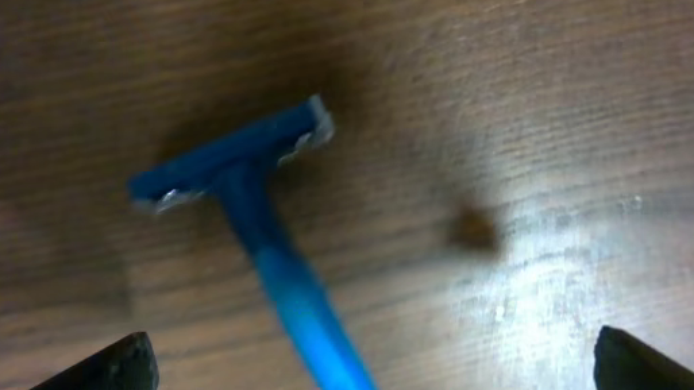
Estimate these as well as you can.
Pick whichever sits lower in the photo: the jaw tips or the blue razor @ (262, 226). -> the jaw tips
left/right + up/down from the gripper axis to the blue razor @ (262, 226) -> left by 22 mm and up by 24 mm
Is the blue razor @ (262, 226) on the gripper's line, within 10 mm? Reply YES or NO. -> NO
